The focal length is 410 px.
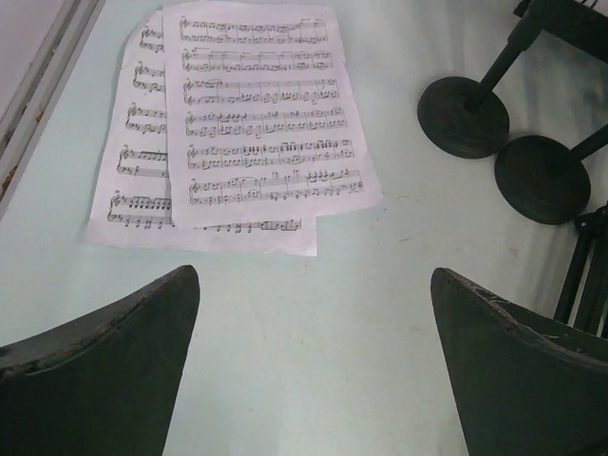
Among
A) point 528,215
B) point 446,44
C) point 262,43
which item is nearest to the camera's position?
point 528,215

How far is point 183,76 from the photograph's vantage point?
0.457 m

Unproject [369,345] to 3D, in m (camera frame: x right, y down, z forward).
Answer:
(0.059, 0.107, 0.370)

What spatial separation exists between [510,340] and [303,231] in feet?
1.047

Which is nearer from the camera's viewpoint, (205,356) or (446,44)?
(205,356)

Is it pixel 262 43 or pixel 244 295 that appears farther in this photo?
pixel 262 43

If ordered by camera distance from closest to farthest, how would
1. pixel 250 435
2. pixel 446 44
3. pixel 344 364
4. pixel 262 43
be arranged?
pixel 250 435 < pixel 344 364 < pixel 262 43 < pixel 446 44

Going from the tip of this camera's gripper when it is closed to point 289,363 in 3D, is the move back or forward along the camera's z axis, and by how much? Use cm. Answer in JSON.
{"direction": "forward", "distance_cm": 20.6}

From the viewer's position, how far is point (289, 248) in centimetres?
39.4

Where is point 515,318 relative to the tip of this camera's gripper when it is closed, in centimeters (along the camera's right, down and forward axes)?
(4.6, 0.3, -5.6)

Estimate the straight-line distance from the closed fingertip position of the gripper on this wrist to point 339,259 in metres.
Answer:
0.251

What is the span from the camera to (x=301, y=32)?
0.506 metres

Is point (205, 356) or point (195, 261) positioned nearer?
point (205, 356)

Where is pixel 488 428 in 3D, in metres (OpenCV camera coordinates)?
(0.046, 0.050, 0.099)

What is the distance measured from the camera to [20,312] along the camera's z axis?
13.60 inches

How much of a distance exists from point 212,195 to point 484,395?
34.2 cm

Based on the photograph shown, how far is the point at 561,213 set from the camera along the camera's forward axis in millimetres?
437

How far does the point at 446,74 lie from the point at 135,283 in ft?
1.437

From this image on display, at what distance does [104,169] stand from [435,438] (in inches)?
15.45

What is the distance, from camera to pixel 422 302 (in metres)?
0.391

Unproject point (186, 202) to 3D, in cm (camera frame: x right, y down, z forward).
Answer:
(-11.3, -2.4, 39.9)

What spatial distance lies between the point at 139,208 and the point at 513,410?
0.371 m

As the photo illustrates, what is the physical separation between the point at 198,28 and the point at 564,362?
519 millimetres

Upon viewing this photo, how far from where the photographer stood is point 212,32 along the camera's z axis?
0.486 m

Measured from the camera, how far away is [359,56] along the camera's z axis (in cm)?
50.6

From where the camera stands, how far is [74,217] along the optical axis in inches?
15.04

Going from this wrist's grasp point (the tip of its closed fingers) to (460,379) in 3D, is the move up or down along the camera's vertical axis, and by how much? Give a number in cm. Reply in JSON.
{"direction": "down", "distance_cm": 2.7}
